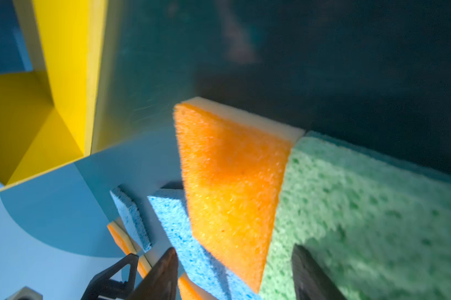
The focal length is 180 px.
The orange sponge near [235, 146] vs. the light blue sponge near [206, 271]: which is closer to the gripper fingertips? -> the orange sponge
Going sideways, which direction moves the gripper away from the green sponge near [394, 230]: right or left? -> left
To reach the green sponge near [394, 230], which vertical direction in the picture must the orange sponge near [235, 146] travel? -> down
Okay, so there's the green sponge near [394, 230]. Is the orange sponge near [235, 146] farther from the camera than that, or closer? -> farther
